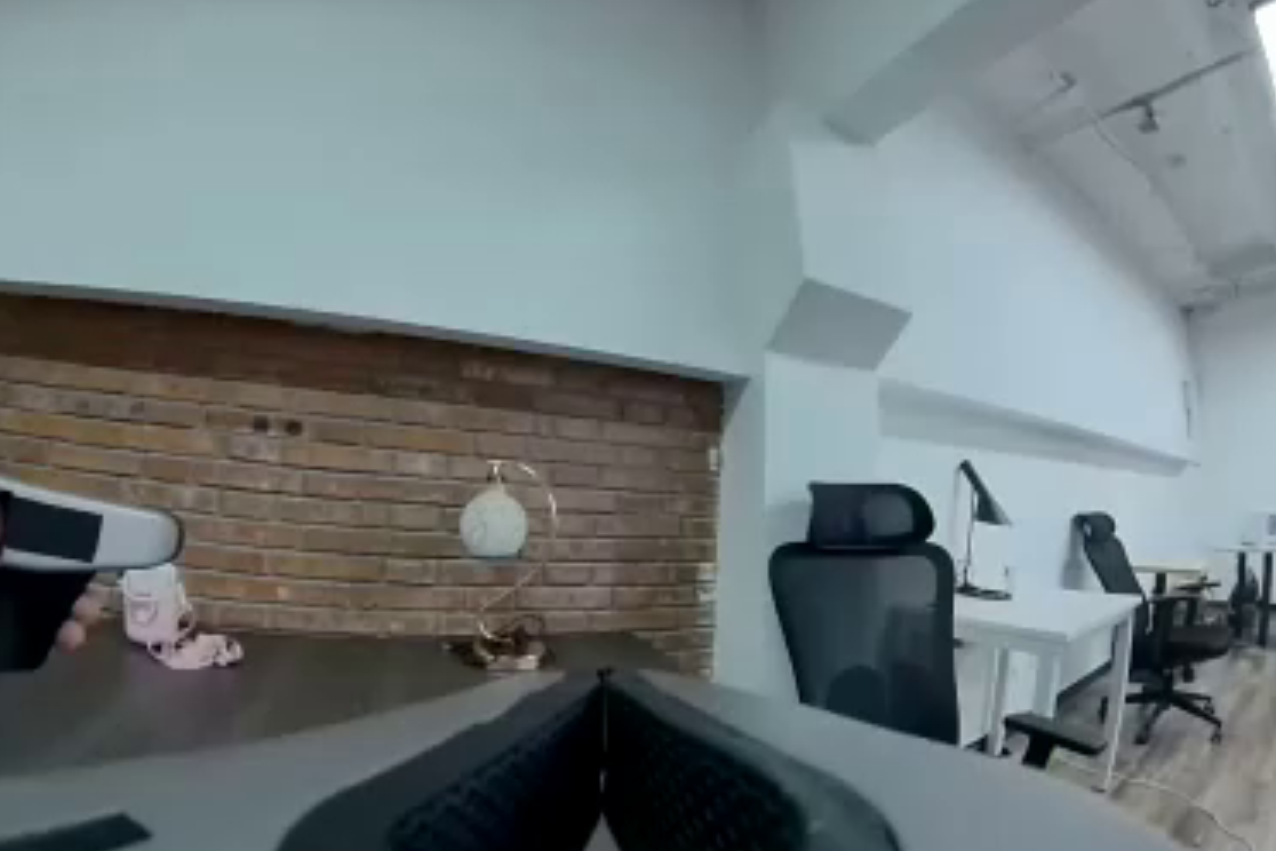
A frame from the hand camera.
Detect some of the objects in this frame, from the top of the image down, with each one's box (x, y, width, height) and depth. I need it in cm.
- black office chair: [768, 484, 333, 285]; 107.7 cm
- white desk: [954, 590, 188, 199]; 114.4 cm

